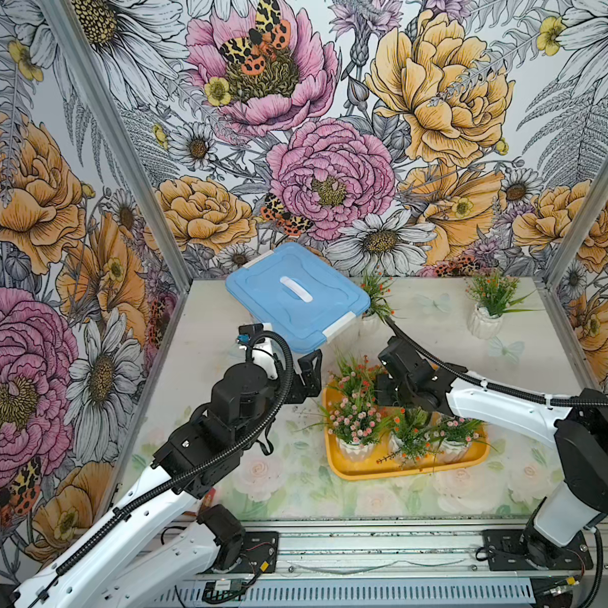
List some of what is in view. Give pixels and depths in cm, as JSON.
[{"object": "green grass potted plant", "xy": [492, 291], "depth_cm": 104.8}]
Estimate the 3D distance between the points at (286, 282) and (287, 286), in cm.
1.8
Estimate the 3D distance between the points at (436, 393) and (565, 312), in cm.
81.2
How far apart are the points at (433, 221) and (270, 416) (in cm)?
83.5
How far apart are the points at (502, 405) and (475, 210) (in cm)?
70.8
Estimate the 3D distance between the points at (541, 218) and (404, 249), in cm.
40.2
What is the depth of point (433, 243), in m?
1.19
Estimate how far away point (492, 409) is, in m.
0.56
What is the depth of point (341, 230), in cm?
115.6
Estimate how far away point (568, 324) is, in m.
1.19
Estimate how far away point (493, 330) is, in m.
1.07
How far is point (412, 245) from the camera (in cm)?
119.0
